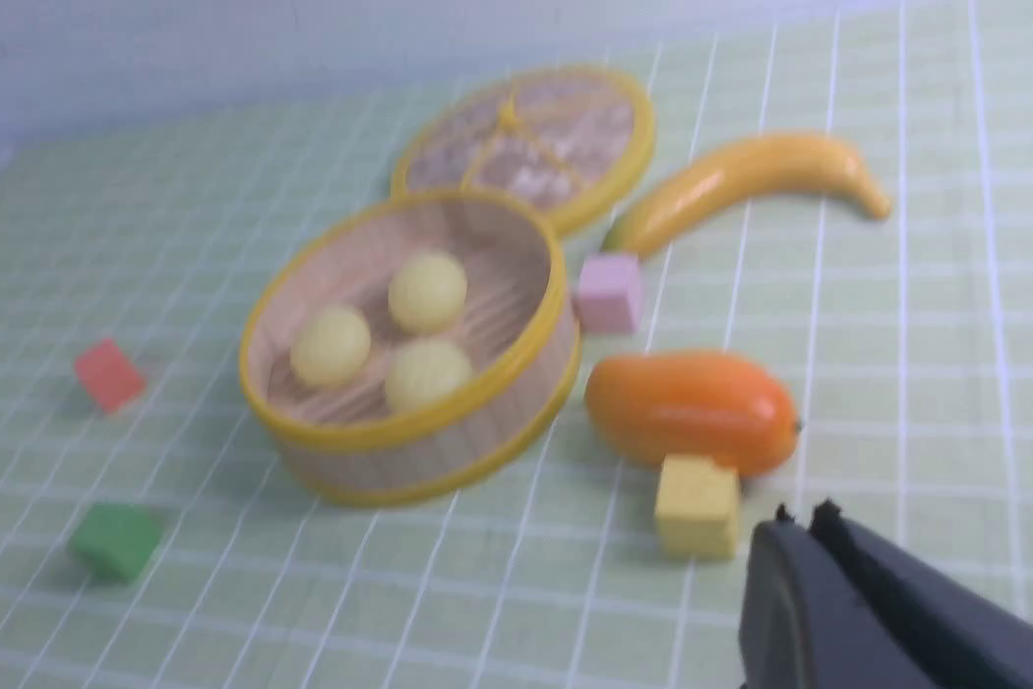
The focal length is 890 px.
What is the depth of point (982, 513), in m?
0.405
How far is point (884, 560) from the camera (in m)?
0.097
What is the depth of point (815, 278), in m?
0.524
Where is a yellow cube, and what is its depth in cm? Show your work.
Pixel: (696, 506)
Edges: (692, 558), (704, 457)
Size in pixels = sqrt((704 - 692)^2 + (558 - 457)^2) = 102 px
Actual size: about 5.0 cm
Distance from the camera = focal length * actual size / size in pixels = 890 * 5.0 / 102 = 43.6 cm
